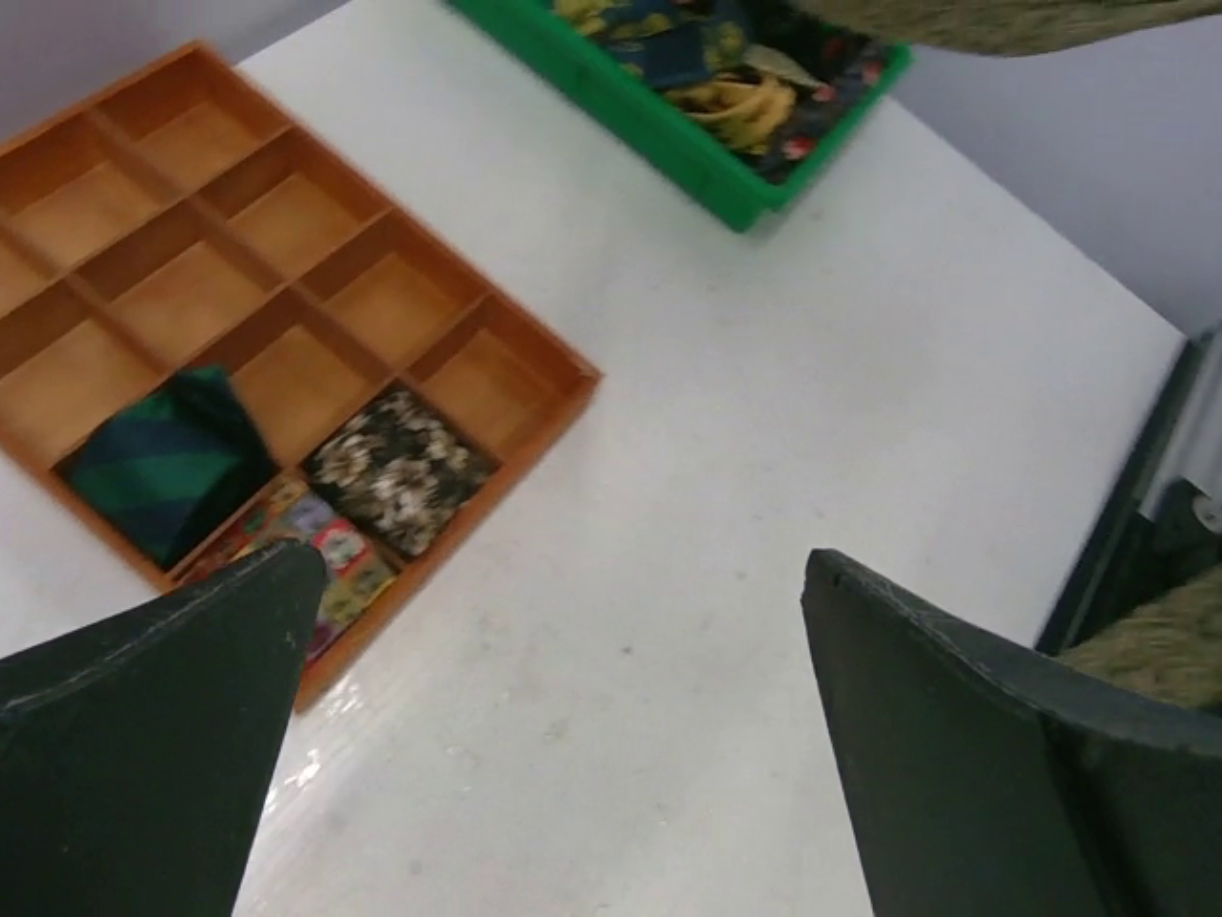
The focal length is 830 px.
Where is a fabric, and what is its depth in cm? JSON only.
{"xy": [396, 469], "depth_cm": 43.3}
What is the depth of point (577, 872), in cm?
45.1
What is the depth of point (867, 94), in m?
0.65
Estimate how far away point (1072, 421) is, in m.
0.66
